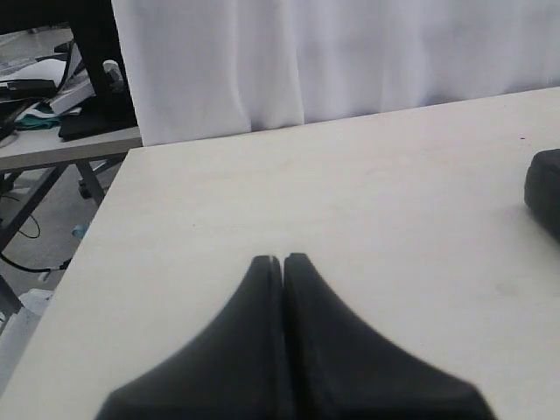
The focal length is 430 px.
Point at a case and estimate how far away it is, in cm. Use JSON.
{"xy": [544, 187], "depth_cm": 39.0}
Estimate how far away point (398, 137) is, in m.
0.613
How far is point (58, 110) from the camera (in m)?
0.815
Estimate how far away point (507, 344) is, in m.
0.312
